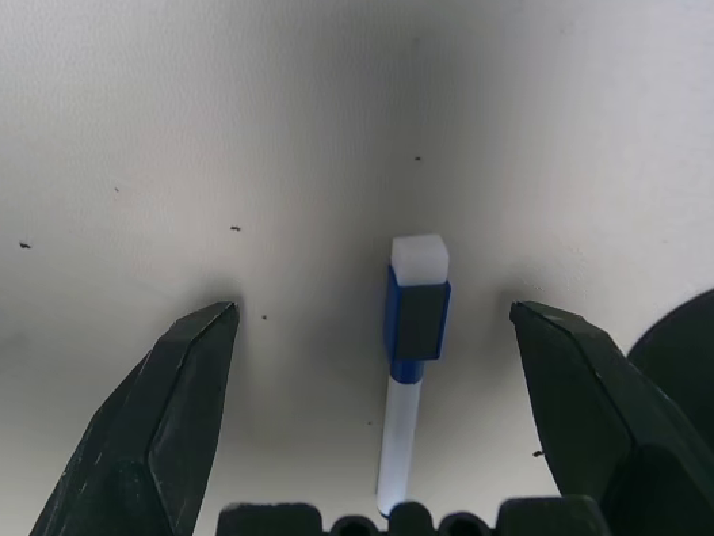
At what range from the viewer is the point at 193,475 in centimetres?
9.0

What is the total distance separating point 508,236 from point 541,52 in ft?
0.13

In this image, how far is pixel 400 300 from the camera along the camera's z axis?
11.7 cm

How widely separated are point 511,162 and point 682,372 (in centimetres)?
7.7

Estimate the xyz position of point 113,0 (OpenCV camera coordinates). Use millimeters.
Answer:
(-39, -43, 82)

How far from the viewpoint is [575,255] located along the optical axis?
0.418 feet

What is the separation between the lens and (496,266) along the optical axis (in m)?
0.13

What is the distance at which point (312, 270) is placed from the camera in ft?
0.39

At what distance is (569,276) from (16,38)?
12.3 centimetres

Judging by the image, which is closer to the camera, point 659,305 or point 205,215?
point 205,215

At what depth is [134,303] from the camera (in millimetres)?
117

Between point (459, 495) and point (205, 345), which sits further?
point (459, 495)

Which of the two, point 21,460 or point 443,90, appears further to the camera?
point 21,460

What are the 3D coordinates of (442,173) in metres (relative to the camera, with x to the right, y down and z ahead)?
(0.017, -0.019, 0.110)

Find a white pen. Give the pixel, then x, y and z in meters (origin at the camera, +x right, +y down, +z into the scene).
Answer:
(407, 398), at (0.014, 0.035, 0.145)

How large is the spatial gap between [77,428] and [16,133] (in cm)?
8.4

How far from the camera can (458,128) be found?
104mm

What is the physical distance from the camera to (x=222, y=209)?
0.11m
